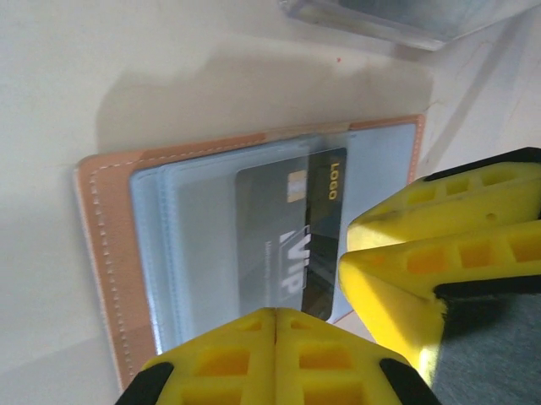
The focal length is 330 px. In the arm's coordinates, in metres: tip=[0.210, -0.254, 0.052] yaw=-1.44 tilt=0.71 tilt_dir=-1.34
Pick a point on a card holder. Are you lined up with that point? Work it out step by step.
Card holder: pixel (95, 254)
Where the gripper would land if lowered vertically: (226, 284)
Error right in the picture ≈ -0.034 m
Error up in the picture ≈ 0.022 m
Picture right, in the arm's axes = (cos(yaw), sin(yaw)) = (cos(-1.44), sin(-1.44)) = (0.130, -0.991)
Picture up, in the arm's axes = (-sin(yaw), cos(yaw)) = (0.991, 0.130)
Move = error right * picture right + error up * picture up = -0.034 * (0.130, -0.991) + 0.022 * (0.991, 0.130) = (0.017, 0.037) m
New position = tip + move = (0.210, -0.254) + (0.017, 0.037) = (0.227, -0.217) m
Distance to move = sqrt(0.017^2 + 0.037^2) = 0.041 m
Lined up (within 0.02 m)? 0.041 >= 0.02, so no
